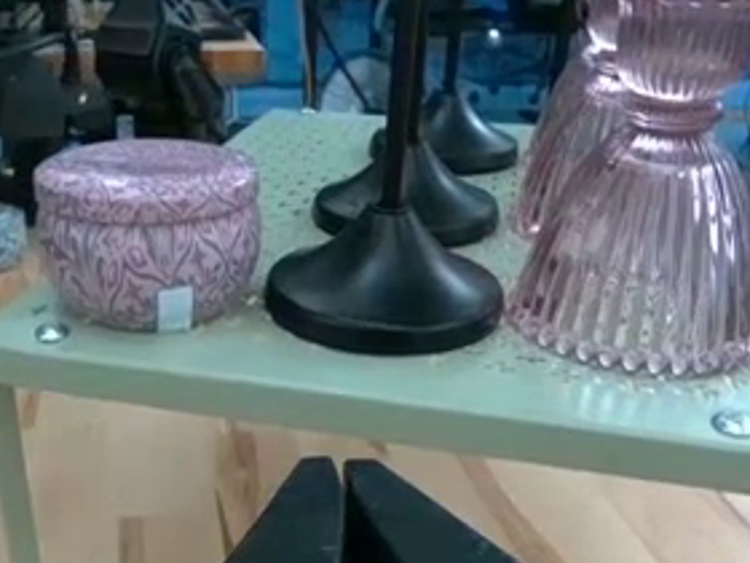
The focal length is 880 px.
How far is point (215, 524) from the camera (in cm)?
38.4
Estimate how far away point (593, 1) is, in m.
0.212
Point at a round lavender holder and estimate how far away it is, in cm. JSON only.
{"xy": [151, 215], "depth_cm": 21.8}
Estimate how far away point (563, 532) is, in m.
0.377
